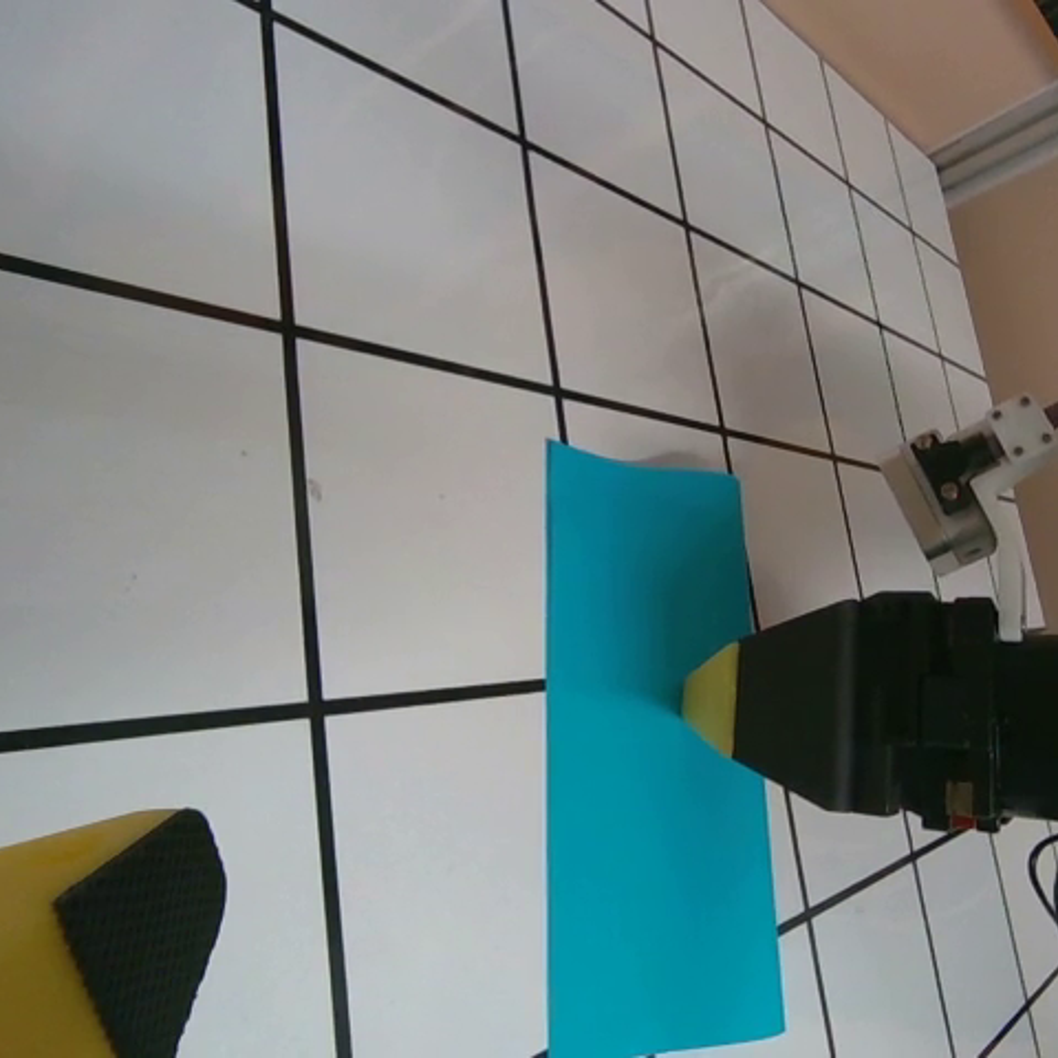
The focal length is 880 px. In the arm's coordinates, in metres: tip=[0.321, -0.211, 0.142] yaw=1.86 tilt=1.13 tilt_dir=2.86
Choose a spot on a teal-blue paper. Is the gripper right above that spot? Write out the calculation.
Teal-blue paper: pixel (662, 924)
Where the gripper would land: (142, 875)
Gap right in the picture ≈ 0.163 m
Gap up in the picture ≈ -0.010 m
Picture right, in the arm's axes = (cos(yaw), sin(yaw)) = (cos(1.86), sin(1.86)) = (-0.285, 0.958)
Picture up, in the arm's axes = (-sin(yaw), cos(yaw)) = (-0.958, -0.285)
Move = gap right × picture right + gap up × picture up = 0.163 × (-0.285, 0.958) + (-0.010) × (-0.958, -0.285) = (-0.037, 0.159) m
Goal = tip + move = (0.321, -0.211) + (-0.037, 0.159) = (0.284, -0.052) m
Length of the move = √((-0.037)² + 0.159²) = 0.163 m
Lined up (within 0.02 m)? 0.163 ≥ 0.02, so no
